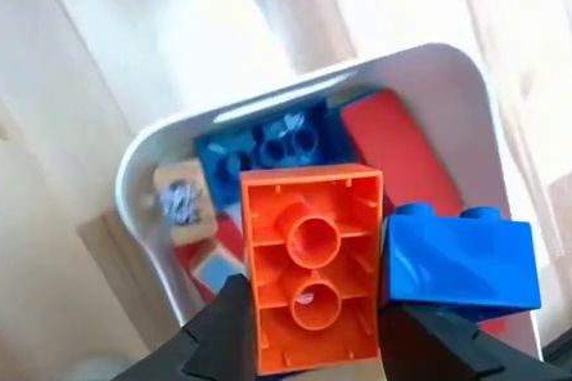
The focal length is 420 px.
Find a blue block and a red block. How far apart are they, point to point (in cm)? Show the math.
Blue block: pixel (459, 260), depth ≈ 9.0 cm
Red block: pixel (393, 149), depth ≈ 17.9 cm
Difference in the image plane ≈ 4.1 cm
Depth difference = 17.9 − 9.0 = 8.9 cm
Straight-line distance = √(difference in the image plane² + depth difference²) = √(4.1² + 8.9²) = 9.8 cm
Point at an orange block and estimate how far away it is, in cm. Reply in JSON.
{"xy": [311, 206], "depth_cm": 9.9}
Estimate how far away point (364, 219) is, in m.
0.099
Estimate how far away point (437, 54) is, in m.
0.153
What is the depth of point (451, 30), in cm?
23.6
